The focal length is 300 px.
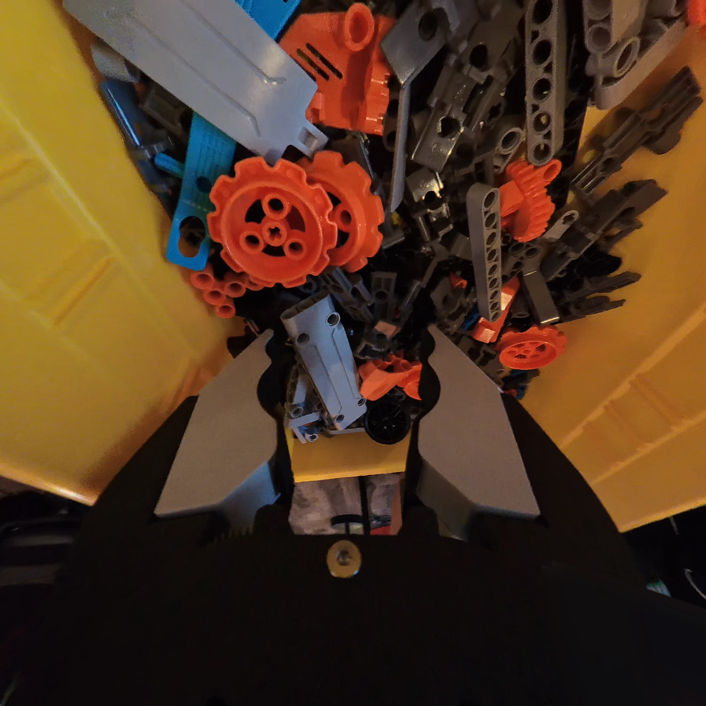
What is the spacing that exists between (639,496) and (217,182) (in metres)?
0.234

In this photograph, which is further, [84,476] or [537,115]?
[537,115]

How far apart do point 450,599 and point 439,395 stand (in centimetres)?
5.3

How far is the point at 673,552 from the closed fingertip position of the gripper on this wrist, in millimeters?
394

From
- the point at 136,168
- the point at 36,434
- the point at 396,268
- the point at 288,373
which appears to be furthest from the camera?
the point at 288,373

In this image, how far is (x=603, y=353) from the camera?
15.7 cm

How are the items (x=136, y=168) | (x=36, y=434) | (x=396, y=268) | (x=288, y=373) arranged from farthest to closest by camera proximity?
(x=288, y=373), (x=396, y=268), (x=136, y=168), (x=36, y=434)

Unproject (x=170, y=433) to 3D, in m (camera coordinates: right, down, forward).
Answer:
(-0.048, 0.021, 0.079)

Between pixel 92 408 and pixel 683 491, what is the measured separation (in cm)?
22.5

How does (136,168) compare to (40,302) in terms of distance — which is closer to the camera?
(40,302)

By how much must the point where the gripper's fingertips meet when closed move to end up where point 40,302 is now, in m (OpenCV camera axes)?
(-0.065, 0.004, -0.091)

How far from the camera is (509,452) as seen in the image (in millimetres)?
73

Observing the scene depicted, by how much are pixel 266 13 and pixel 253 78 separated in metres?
0.013

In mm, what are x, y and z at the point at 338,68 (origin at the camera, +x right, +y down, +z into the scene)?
(-4, -81, 84)

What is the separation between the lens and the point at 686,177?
0.355 feet

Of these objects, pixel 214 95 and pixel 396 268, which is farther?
pixel 396 268

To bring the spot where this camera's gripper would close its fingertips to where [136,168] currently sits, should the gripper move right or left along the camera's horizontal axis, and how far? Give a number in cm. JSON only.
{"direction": "left", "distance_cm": 6.3}

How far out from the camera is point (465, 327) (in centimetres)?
15.8

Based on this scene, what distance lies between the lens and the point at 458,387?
0.094 m

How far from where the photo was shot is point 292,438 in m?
0.226

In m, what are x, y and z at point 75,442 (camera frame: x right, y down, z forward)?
(-0.065, 0.021, 0.069)

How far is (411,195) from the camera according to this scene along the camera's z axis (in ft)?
0.359

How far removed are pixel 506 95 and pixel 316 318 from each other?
0.097m

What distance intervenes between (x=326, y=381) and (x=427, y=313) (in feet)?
0.201

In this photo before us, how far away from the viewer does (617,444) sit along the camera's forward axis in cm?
15.9

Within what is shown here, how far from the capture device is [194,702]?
1.46 inches

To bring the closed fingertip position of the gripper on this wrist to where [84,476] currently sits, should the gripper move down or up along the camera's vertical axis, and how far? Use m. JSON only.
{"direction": "down", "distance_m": 0.044}
